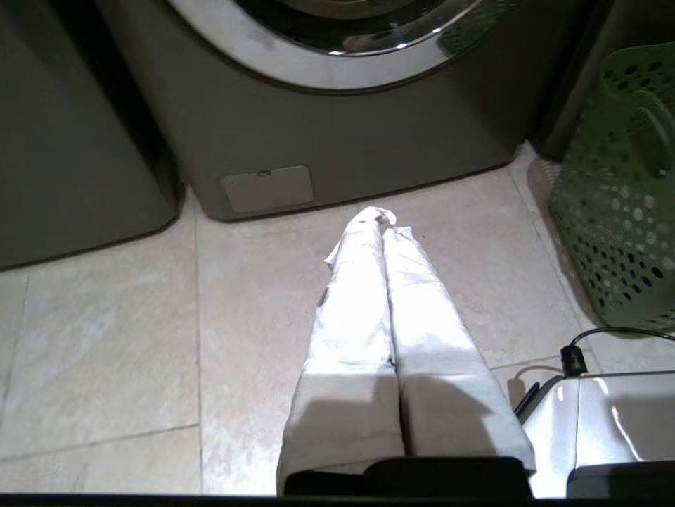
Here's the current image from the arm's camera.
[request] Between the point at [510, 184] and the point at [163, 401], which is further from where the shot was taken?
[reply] point at [510, 184]
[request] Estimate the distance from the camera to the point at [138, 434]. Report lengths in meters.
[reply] 0.726
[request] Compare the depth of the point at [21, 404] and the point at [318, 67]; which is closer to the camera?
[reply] point at [318, 67]
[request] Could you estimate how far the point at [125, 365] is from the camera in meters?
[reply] 0.786
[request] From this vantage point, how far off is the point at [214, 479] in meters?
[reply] 0.688
